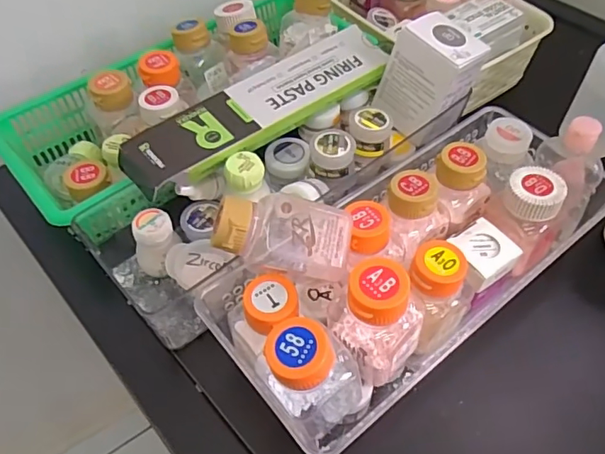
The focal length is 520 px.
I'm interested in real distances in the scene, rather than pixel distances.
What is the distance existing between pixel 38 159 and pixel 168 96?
0.413 feet

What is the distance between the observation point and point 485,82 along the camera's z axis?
45.1 cm

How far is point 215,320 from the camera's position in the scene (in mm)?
298

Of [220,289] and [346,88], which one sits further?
[346,88]

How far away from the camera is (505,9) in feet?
1.41

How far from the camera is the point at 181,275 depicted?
1.095 feet

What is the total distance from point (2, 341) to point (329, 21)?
2.340 ft

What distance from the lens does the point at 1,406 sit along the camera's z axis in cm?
84.9

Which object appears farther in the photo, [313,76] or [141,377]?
[313,76]

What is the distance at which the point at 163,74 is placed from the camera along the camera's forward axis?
1.296 ft

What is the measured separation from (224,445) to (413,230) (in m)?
0.18

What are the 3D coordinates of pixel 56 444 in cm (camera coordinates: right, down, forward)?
(-43.7, 38.6, 92.6)

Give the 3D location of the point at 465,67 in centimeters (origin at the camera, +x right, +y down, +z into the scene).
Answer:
(11.2, -11.0, 36.0)

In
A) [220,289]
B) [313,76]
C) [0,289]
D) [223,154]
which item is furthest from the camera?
[0,289]

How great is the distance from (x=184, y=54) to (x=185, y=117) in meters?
0.11

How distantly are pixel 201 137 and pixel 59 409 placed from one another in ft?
2.64

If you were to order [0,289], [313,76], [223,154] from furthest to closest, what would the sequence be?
[0,289] → [313,76] → [223,154]

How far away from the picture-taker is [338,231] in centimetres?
28.0

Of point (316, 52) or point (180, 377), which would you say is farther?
point (316, 52)

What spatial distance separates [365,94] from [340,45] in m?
0.04

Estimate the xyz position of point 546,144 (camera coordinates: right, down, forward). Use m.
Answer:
(0.166, -0.056, 0.354)

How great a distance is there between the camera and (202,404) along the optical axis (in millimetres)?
312

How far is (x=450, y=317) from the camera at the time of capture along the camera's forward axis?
12.08 inches
